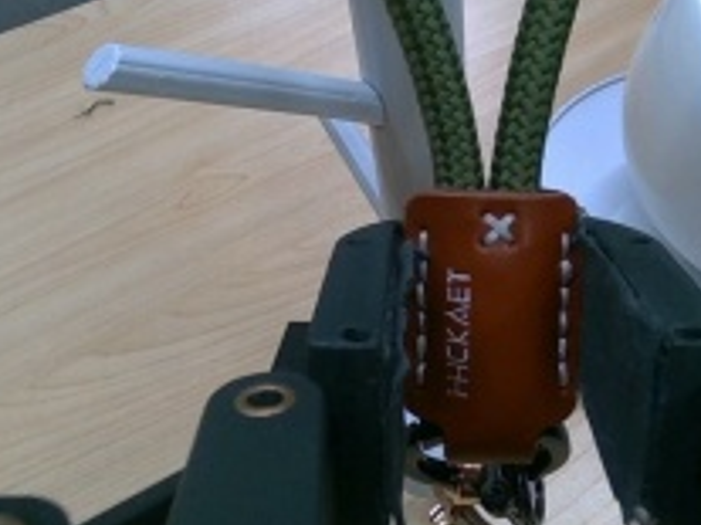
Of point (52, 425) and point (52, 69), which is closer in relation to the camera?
point (52, 425)

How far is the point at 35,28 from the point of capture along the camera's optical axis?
42.1 centimetres

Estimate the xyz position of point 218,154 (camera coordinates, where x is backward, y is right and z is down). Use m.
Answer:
(-0.339, -0.059, -0.049)

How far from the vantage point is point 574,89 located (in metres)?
0.342

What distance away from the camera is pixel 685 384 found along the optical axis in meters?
0.072

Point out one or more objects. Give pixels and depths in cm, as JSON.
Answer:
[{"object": "short side peg", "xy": [231, 86], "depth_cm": 11.3}]

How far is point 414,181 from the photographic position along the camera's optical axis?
14.9cm

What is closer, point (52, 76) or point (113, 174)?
point (113, 174)

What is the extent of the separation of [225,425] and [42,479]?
20.8cm

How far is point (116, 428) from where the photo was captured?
0.258 metres

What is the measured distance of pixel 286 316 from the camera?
0.278 metres

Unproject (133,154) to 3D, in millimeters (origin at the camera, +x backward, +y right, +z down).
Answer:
(-345, -98, -50)

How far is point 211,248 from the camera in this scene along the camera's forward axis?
0.303 meters

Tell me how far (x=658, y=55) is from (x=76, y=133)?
26.6cm

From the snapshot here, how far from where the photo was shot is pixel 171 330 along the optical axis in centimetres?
28.0

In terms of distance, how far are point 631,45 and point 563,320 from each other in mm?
314

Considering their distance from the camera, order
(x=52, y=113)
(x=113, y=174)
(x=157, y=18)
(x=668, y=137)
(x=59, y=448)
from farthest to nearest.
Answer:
(x=157, y=18)
(x=52, y=113)
(x=113, y=174)
(x=59, y=448)
(x=668, y=137)

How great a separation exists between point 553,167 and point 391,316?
0.244 metres
